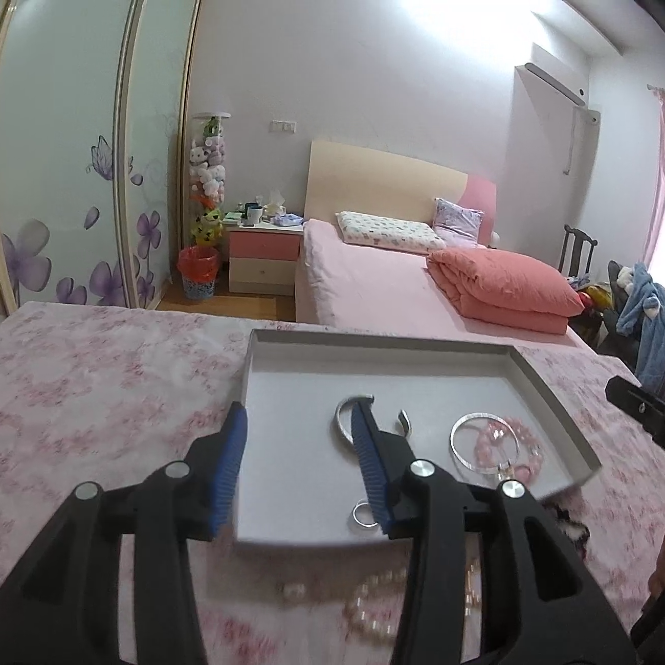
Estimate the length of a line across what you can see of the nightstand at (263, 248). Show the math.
Real span ≈ 45.8 cm
Endpoints: (261, 293), (265, 222)
Span in pixels = √((265 - 261)² + (293 - 222)²) = 71 px
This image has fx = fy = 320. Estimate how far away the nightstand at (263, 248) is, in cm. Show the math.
Distance from the camera = focal length · real span / span in pixels = 320 · 45.8 / 71 = 206.4 cm
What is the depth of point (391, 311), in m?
1.12
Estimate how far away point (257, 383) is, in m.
0.29
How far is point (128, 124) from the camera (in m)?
1.01
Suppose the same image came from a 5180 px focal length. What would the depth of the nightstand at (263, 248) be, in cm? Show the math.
Distance from the camera = focal length · real span / span in pixels = 5180 · 45.8 / 71 = 3341.5 cm
